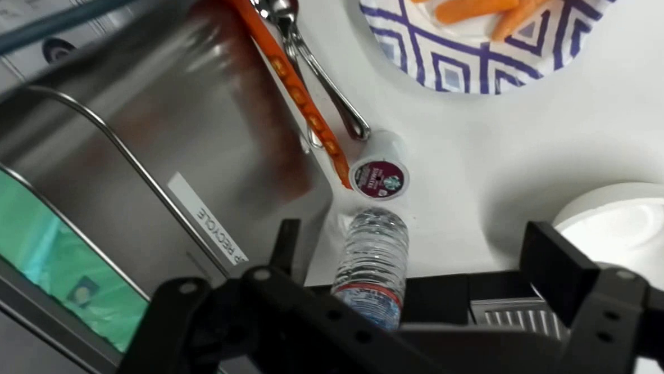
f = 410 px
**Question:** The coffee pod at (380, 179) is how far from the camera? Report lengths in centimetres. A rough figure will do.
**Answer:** Approx. 34 cm

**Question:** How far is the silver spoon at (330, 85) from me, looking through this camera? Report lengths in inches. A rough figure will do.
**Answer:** Approx. 13 in

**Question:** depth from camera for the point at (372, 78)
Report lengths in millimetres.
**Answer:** Approx. 332 mm

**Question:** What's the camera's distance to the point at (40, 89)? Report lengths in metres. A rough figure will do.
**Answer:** Approx. 0.20 m

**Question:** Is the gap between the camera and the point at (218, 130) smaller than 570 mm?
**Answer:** Yes

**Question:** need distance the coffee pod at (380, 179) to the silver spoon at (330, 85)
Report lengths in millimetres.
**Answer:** Approx. 88 mm

